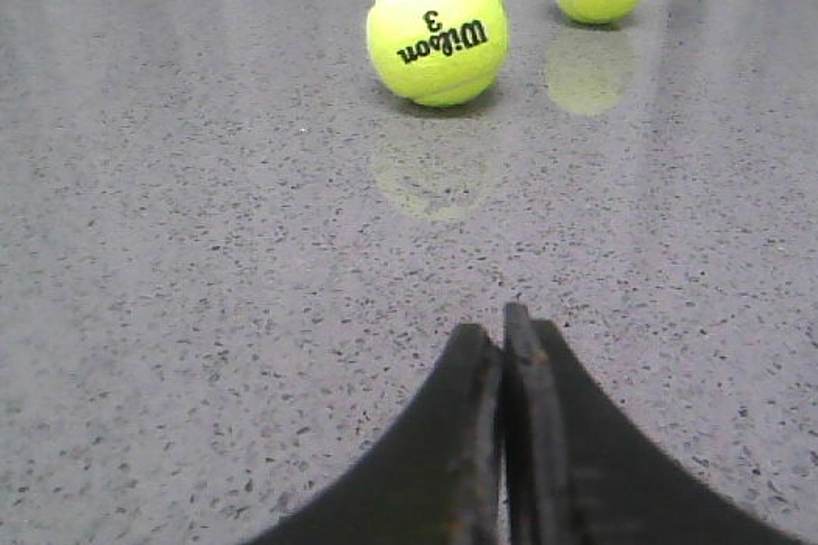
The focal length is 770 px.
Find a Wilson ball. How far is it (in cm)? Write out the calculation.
Location: (438, 33)
Edge pixels: (366, 33), (508, 33)
Apparent size = 508 − 366 = 142 px
Physical size ≈ 6.5 cm
Distance from the camera = focal length × physical size ÷ apparent size = 770 × 6.5 ÷ 142 = 35.2 cm
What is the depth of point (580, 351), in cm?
21.9
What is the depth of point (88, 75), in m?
0.396
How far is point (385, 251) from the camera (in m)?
0.261
